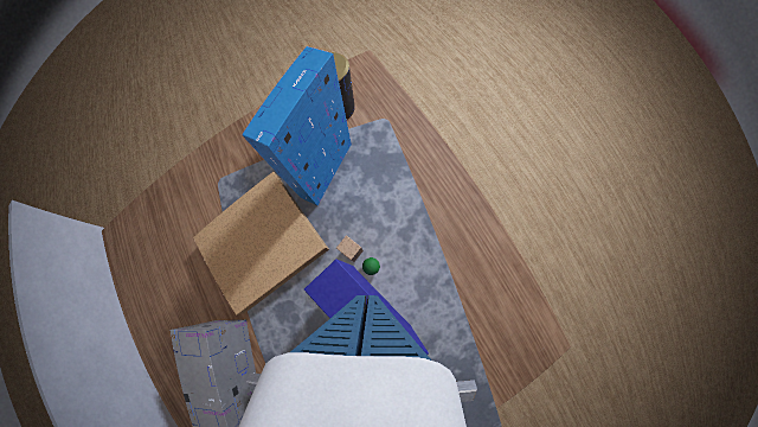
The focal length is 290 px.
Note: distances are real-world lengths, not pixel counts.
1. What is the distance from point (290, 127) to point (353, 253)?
19.2cm
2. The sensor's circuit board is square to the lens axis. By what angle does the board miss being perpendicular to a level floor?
78 degrees
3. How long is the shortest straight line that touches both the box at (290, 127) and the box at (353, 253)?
7.7cm
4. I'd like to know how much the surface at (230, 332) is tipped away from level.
90 degrees
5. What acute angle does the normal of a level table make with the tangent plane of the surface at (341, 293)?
90 degrees
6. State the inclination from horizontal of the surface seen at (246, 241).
0 degrees
